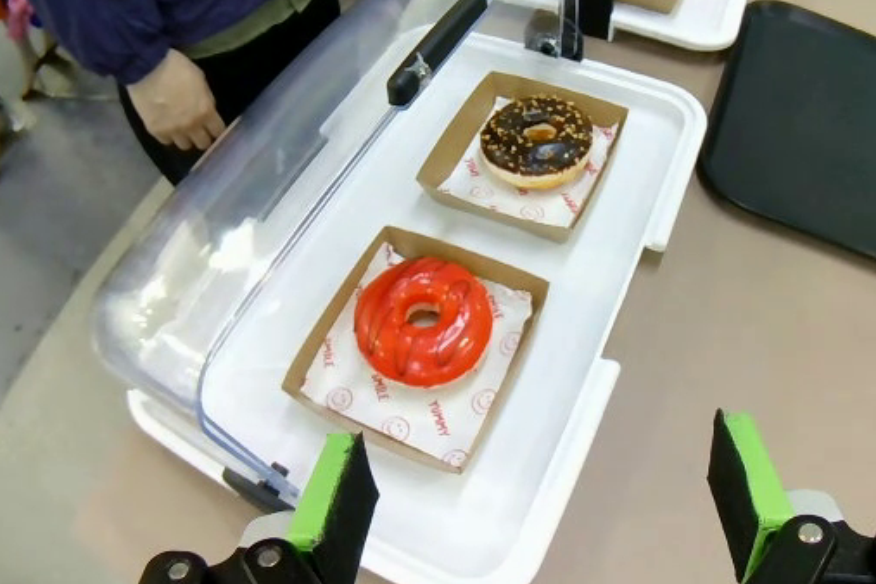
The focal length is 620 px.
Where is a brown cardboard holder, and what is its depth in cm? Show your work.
Pixel: (413, 244)
Edge pixels: (331, 299), (510, 386)
Apparent span = √((510 - 331)² + (386 - 299)²) = 199 px
Real span ≈ 13.9 cm
Depth = focal length × real span / apparent span = 620 × 13.9 / 199 = 43.3 cm
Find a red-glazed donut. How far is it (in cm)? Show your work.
Pixel: (417, 356)
Edge pixels: (356, 339), (489, 306)
Apparent span = √((489 - 356)² + (339 - 306)²) = 137 px
Real span ≈ 9.0 cm
Depth = focal length × real span / apparent span = 620 × 9.0 / 137 = 40.7 cm
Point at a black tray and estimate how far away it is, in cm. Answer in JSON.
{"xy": [828, 144], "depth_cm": 53.5}
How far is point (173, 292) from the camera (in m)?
0.303
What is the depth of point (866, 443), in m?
0.384
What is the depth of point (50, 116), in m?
2.014
